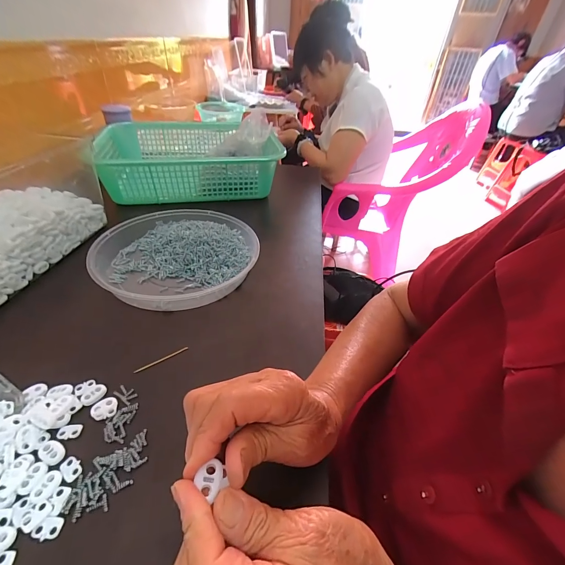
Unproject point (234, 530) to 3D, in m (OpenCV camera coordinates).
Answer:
(-0.025, 0.128, 0.154)

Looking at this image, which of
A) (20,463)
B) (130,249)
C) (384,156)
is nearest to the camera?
(20,463)

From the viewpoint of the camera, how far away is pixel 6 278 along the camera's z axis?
1.248 ft

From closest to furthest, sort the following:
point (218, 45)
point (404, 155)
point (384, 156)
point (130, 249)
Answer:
point (130, 249), point (384, 156), point (404, 155), point (218, 45)

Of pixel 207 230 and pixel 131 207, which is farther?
pixel 131 207

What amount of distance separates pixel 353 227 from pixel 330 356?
1.049m

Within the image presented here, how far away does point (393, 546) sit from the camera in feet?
0.766

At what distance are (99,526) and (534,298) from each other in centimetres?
33.8

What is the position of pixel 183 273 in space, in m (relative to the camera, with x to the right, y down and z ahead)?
(-0.148, -0.013, 0.445)

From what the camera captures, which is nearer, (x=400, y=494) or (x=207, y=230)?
(x=400, y=494)

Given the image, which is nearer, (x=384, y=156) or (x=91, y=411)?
(x=91, y=411)

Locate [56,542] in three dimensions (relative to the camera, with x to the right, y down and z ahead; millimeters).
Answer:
(-160, 185, 212)

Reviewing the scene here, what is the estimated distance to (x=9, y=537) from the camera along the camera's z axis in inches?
8.25

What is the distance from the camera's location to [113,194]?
584mm

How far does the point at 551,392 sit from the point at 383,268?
4.905 feet

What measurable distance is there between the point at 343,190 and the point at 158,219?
79.9cm

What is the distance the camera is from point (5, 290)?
38.4cm

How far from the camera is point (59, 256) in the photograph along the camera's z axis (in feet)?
1.490

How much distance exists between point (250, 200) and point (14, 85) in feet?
1.570

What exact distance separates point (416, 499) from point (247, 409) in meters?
0.161

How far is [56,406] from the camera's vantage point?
0.273 meters

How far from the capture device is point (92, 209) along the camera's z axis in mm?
515

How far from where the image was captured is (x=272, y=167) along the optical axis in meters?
0.604
